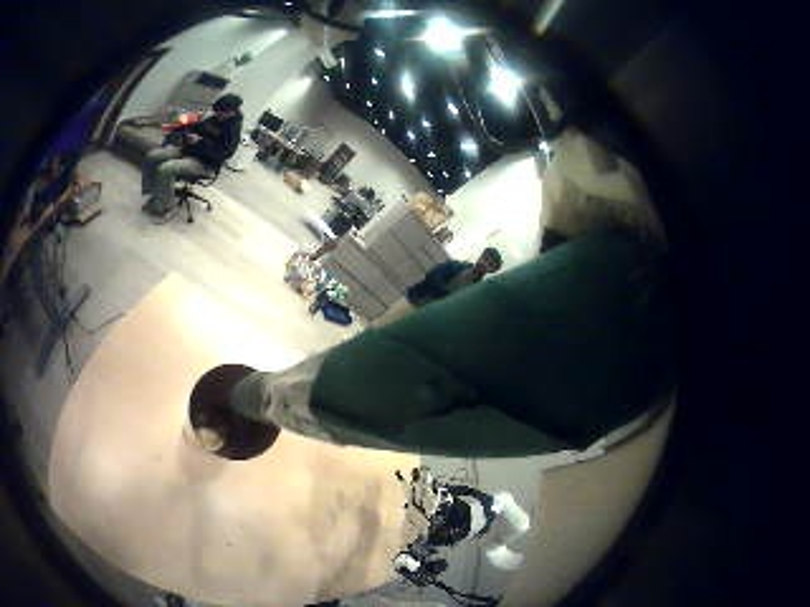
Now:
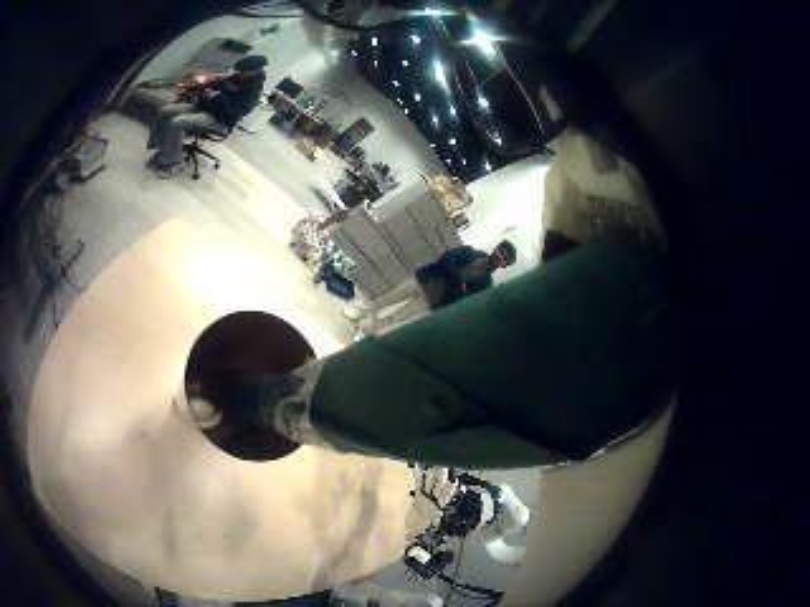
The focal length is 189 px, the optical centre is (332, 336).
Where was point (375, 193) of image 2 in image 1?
[362, 218]
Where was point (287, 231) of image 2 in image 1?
[281, 266]
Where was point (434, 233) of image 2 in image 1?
[420, 251]
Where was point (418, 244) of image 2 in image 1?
[407, 263]
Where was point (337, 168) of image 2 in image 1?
[325, 197]
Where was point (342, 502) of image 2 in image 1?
[342, 519]
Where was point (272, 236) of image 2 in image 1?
[266, 273]
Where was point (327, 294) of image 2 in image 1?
[325, 323]
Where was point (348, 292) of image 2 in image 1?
[345, 318]
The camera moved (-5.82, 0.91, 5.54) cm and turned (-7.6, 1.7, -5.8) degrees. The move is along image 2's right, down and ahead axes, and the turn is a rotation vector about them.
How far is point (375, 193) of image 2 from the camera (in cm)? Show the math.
Match in image 1: (362, 218)
Lens distortion: too large to triangulate
Estimated depth ≈ 312.8 cm
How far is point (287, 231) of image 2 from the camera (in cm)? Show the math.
Match in image 1: (281, 266)
Lens distortion: too large to triangulate
Estimated depth ≈ 183.9 cm
